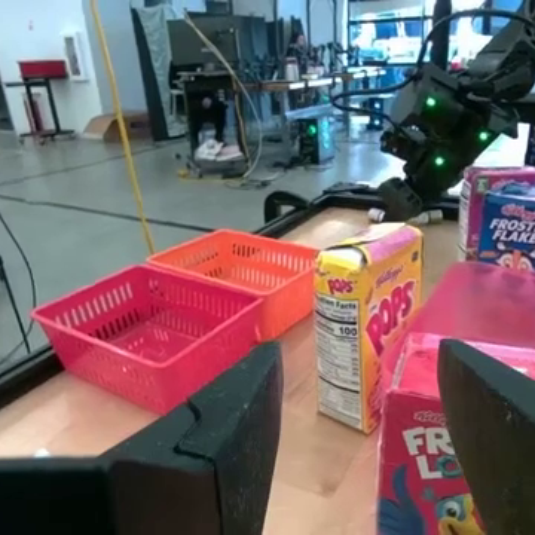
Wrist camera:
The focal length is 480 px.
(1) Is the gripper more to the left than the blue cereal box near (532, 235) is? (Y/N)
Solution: Y.
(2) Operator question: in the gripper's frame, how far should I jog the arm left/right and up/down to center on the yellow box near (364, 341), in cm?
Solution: Right by 2.0 centimetres; down by 8.2 centimetres.
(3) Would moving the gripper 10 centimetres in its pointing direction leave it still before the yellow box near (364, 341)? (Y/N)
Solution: Y.
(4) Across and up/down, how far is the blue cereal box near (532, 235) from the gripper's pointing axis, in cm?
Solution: Right by 16.9 centimetres; down by 5.1 centimetres.
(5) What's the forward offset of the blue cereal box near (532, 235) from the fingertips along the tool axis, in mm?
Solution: Around 286 millimetres.
